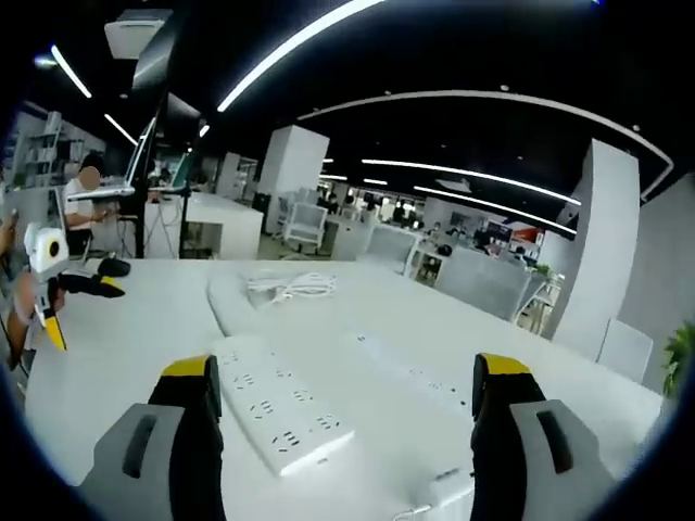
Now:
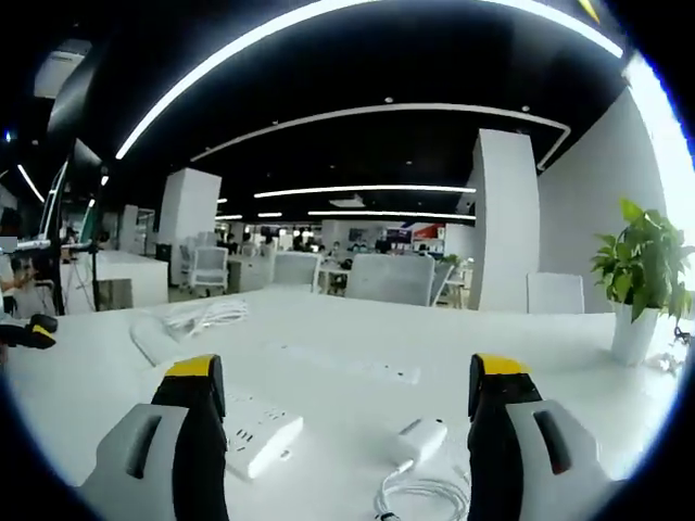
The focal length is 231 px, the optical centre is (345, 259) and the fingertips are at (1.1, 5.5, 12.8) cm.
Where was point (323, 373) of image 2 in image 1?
[389, 381]
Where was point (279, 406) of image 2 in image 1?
[335, 413]
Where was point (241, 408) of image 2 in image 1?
[296, 408]
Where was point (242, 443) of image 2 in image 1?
[286, 445]
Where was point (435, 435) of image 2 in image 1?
[461, 490]
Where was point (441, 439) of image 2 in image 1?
[464, 493]
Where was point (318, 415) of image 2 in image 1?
[369, 429]
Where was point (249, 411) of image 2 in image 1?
[303, 413]
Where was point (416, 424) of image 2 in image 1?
[451, 474]
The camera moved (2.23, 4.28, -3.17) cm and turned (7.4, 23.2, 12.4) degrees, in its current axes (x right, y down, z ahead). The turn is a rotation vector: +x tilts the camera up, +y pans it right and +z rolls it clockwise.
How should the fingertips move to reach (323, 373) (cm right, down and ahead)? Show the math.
Match in image 1: (389, 381)
Lens distortion: large, but it mostly cancels out here
With the camera's turn undone = (389, 381) rotated by (-7.4, -23.2, -12.4) degrees = (325, 416)
Parallax in y = 416 − 373 = 43 px
Pixels from centre = 416 − 259 = 157 px
Depth = (focal length × move down − pixels from centre × move ahead) / parallax = (231 × 4.28 − 157 × (-3.17)) / 43 = (988.68 − (-497.69)) / 43 = 1486.37 / 43 = 34.6 cm
Right of the camera ≈ -3.7 cm
Down from the camera ≈ 18.7 cm
Offset = (right, down, depth) − fingertips = (-3.7, 18.7, 34.6) − (1.1, 5.5, 12.8) = (-4.8, 13.2, 21.8) cm
Between the fingers? no
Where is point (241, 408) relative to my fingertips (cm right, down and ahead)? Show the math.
Match in image 1: (296, 408)
Lens distortion: large, but it mostly cancels out here
With the camera's turn undone = (296, 408) rotated by (-7.4, -23.2, -12.4) degrees = (221, 507)
Parallax in y = 507 − 408 = 99 px
Pixels from centre = 507 − 259 = 248 px
Depth = (focal length × move down − pixels from centre × move ahead) / parallax = (231 × 4.28 − 248 × (-3.17)) / 99 = (988.68 − (-786.16)) / 99 = 1774.84 / 99 = 17.9 cm
Right of the camera ≈ -10.4 cm
Down from the camera ≈ 14.9 cm
Offset = (right, down, depth) − fingertips = (-10.4, 14.9, 17.9) − (1.1, 5.5, 12.8) = (-11.5, 9.4, 5.1) cm
Between the fingers? no
